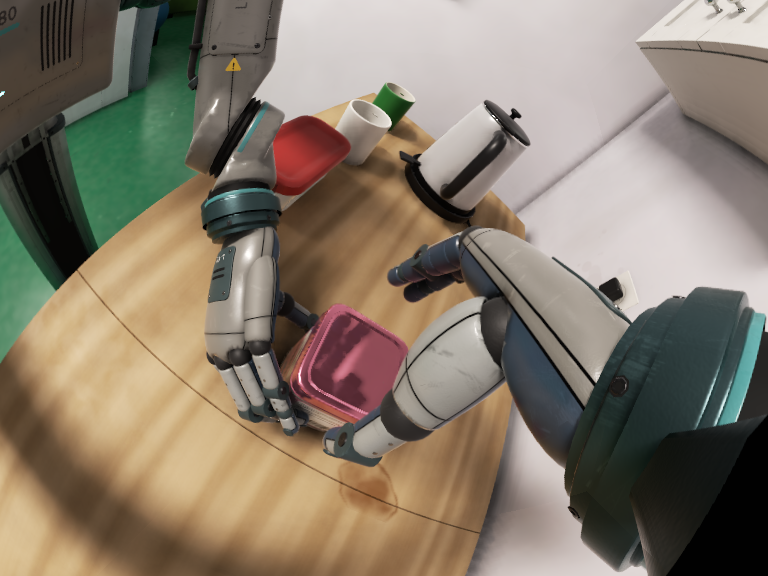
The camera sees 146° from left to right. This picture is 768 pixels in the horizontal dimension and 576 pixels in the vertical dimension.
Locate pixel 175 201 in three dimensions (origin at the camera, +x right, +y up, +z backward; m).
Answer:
(-0.254, 0.106, -0.295)

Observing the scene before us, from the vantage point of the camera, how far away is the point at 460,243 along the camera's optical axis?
13.1 cm

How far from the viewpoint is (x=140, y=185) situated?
1042 millimetres

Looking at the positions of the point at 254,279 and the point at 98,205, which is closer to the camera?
the point at 254,279

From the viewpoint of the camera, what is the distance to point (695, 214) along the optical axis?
30.1cm

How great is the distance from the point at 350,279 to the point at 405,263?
0.215 metres

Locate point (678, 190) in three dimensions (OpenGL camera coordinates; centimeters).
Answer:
(56.5, 18.7, -35.6)

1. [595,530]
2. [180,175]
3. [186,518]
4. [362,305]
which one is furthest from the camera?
[180,175]

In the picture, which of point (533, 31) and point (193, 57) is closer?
point (193, 57)

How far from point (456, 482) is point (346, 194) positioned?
1.475ft

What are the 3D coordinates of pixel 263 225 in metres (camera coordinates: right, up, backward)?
(-0.087, 0.045, -0.203)

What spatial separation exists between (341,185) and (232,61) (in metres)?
0.314

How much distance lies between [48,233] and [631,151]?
147.9 cm

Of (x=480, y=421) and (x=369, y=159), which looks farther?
(x=369, y=159)

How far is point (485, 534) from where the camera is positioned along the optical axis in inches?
12.37

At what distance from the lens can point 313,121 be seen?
1.304 feet

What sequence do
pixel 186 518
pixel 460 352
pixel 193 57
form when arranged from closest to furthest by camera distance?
pixel 460 352 → pixel 193 57 → pixel 186 518

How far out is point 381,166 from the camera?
549 mm

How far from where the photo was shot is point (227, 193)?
186 millimetres

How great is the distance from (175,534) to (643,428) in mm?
320

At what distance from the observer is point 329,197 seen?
0.436m

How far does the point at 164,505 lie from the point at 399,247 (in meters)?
0.451

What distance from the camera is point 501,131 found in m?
0.427
